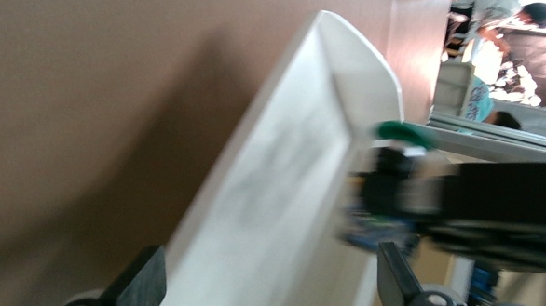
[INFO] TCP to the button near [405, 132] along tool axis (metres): 0.15
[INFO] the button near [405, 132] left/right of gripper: right
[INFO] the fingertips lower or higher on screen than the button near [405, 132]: lower
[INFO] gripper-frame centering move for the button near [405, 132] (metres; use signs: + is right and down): 0.10, -0.03
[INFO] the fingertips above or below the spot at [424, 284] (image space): above
